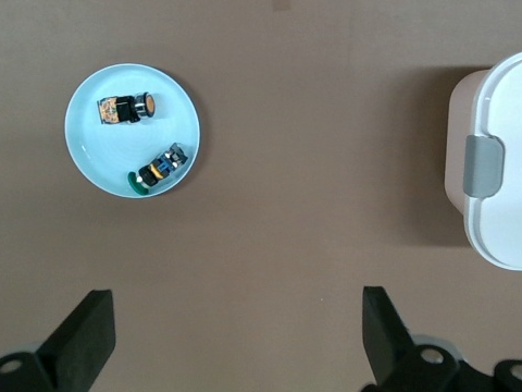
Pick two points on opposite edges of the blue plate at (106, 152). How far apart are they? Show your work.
True size ≈ 18.4 cm
Edge pixels: (65, 131), (199, 131)
Size in the image = 199 - 65 = 134 px
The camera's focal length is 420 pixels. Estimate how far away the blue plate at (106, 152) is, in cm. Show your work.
Depth = focal length * true size / size in the image = 420 * 18.4 / 134 = 57.7 cm
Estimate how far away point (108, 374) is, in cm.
65.0
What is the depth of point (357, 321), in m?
0.626
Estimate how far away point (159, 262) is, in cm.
61.8
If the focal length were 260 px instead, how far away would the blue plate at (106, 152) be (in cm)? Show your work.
Depth = focal length * true size / size in the image = 260 * 18.4 / 134 = 35.7 cm
